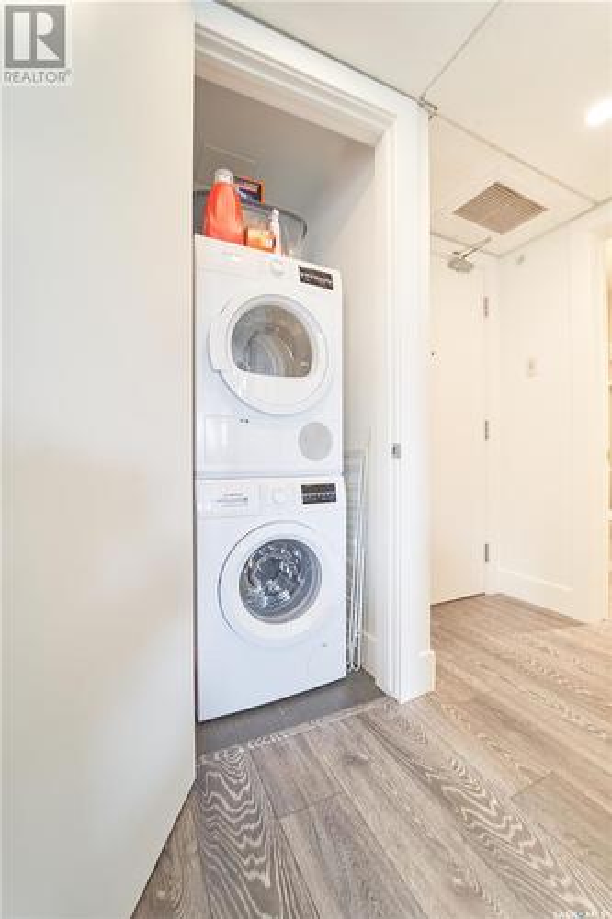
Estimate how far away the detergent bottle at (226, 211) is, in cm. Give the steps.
Edges: (223, 168), (223, 241)
Actual size ≈ 27.3 cm
Size in the image = 241 − 168 = 73 px
Focal length ≈ 350 px
Depth = focal length × actual size / size in the image = 350 × 27.3 / 73 = 130.9 cm
